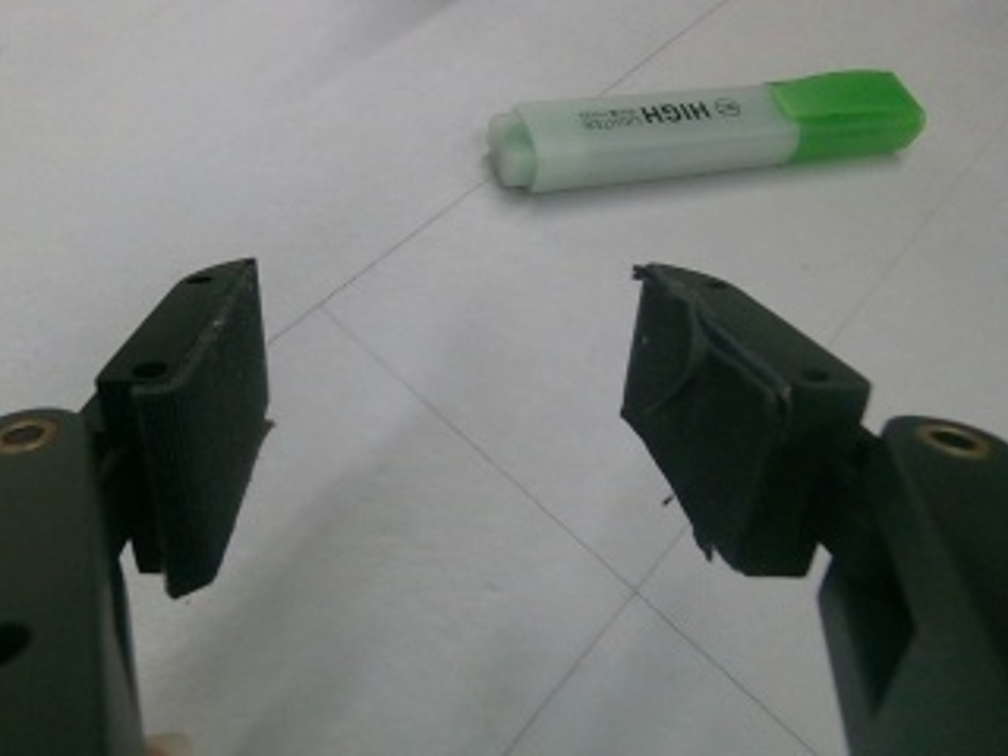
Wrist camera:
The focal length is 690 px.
width of the green highlighter	24 mm
physical length of the green highlighter	122 mm
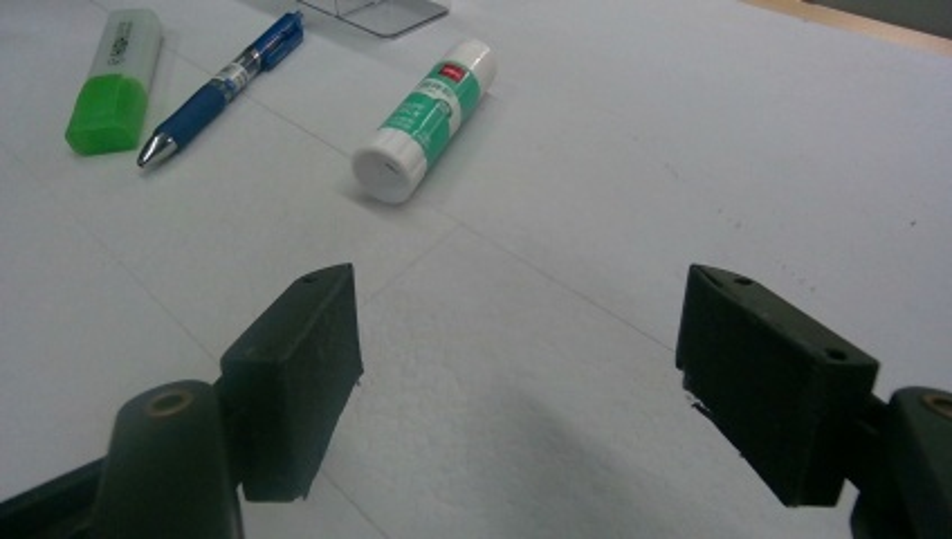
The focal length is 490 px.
width of the white-and-green glue stick	25 mm
